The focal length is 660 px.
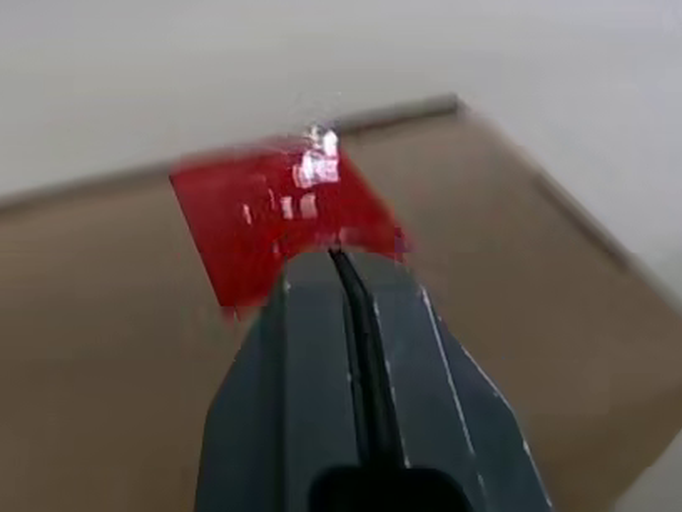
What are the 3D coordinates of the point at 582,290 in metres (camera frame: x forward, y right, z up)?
(0.144, 0.051, -0.007)

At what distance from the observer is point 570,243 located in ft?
0.509

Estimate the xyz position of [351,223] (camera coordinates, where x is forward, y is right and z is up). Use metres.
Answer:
(0.154, 0.002, 0.008)

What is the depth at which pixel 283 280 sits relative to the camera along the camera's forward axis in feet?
0.256

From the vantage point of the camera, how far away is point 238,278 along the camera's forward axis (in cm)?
13.7

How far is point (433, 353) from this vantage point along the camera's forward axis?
0.069m

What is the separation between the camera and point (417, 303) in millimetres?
75

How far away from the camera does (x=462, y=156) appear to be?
177mm

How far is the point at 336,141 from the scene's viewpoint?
177 millimetres

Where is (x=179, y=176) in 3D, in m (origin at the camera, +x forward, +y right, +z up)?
(0.160, -0.040, 0.020)

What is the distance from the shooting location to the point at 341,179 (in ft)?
0.543

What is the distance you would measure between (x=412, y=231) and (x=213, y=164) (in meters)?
0.053

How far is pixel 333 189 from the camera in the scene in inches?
6.39
